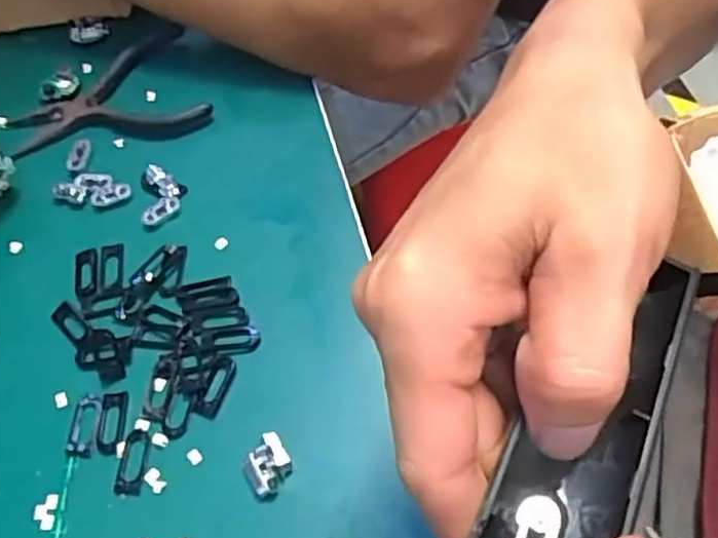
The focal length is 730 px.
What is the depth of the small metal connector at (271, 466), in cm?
31.4
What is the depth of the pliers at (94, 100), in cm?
44.1
